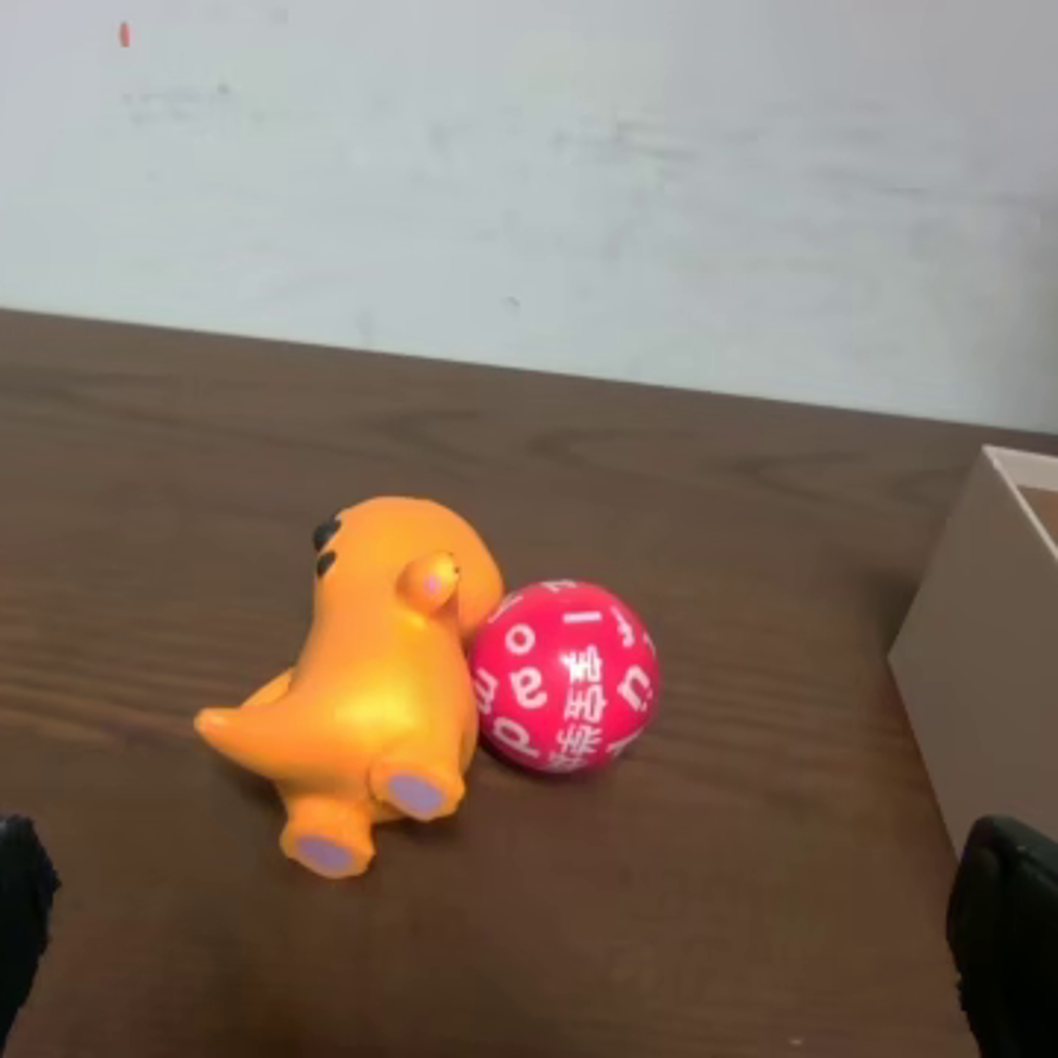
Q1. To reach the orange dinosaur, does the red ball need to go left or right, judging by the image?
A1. left

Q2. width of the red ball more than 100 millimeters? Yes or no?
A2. no

